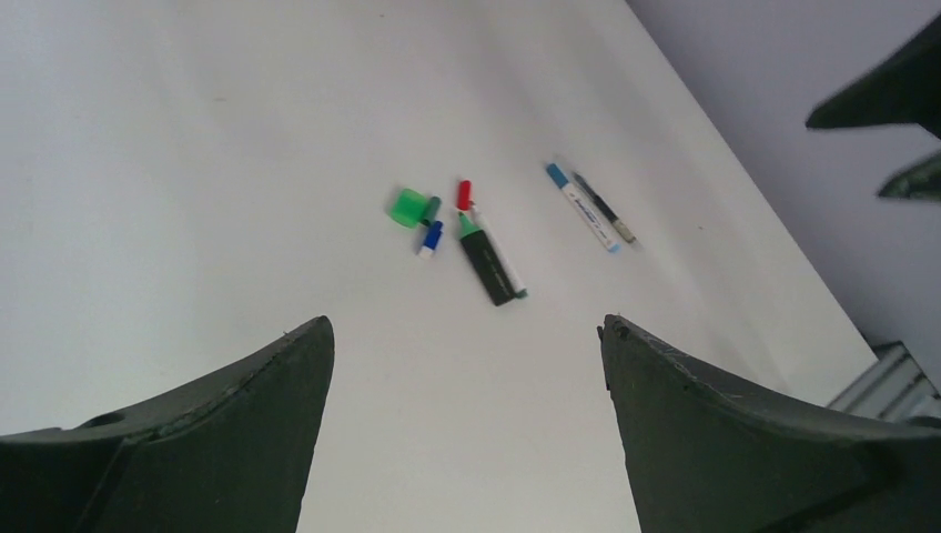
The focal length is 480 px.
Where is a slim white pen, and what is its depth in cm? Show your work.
Location: (579, 202)
Opposite edges: (550, 164), (617, 250)
Size in the image = sqrt((617 - 550)**2 + (250 - 164)**2) = 109 px
Actual size ~ 12.2 cm
Depth = focal length * actual size / size in the image = 480 * 12.2 / 109 = 53.7 cm
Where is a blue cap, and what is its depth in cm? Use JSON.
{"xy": [557, 174], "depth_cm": 53.9}
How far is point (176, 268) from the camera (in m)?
0.360
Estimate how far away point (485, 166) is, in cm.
51.6
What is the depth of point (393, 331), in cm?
40.0
